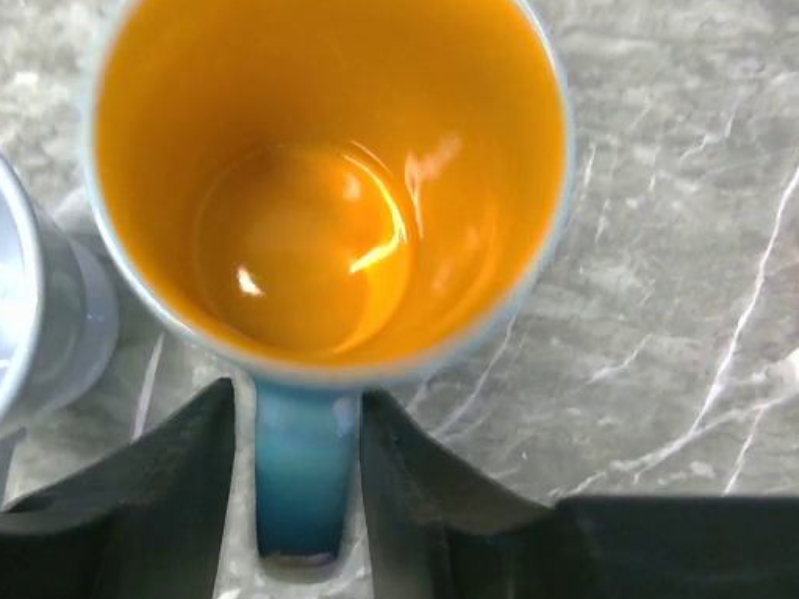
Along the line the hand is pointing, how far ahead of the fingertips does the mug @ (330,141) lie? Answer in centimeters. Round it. Estimated 5 cm.
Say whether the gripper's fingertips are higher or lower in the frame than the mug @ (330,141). In the frame, the gripper's fingertips appear lower than the mug @ (330,141).
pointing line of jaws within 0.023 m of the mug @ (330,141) no
